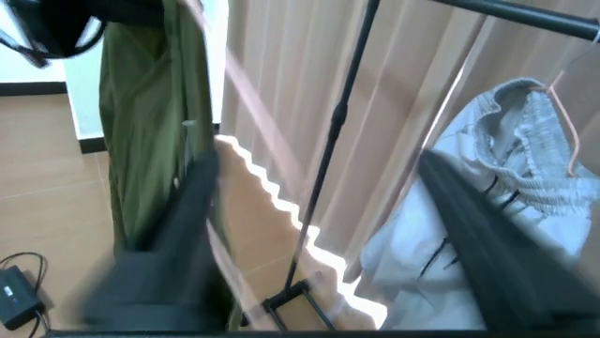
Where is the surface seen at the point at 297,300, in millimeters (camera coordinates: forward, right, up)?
(1158, 1, -511)

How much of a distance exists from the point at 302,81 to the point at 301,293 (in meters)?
0.814

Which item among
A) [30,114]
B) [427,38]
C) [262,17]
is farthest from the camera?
[30,114]

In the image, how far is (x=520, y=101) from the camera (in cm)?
46.1

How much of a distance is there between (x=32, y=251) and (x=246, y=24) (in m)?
1.246

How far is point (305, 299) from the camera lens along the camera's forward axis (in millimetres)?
1165

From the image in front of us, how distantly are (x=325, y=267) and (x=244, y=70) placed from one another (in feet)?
3.127

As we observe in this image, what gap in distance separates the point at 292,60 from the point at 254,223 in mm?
754

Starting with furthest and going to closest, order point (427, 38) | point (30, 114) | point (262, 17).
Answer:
1. point (30, 114)
2. point (262, 17)
3. point (427, 38)

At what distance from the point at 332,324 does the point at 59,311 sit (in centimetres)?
94.3

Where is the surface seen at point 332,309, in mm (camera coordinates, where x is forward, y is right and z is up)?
(1144, 131, -537)

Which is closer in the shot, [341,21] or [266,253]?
[341,21]

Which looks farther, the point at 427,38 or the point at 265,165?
the point at 265,165

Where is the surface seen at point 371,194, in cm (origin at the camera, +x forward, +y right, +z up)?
(104.9, 25.5, -9.6)

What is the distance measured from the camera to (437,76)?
77.0 cm

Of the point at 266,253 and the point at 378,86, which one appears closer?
the point at 378,86

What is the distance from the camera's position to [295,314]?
3.665ft

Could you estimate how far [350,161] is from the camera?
1.079 metres

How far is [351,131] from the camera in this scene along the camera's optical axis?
1036 millimetres

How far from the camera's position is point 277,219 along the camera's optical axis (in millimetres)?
1489

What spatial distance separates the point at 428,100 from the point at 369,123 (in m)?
0.200

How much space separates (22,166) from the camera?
5.047ft

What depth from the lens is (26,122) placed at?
1.827m
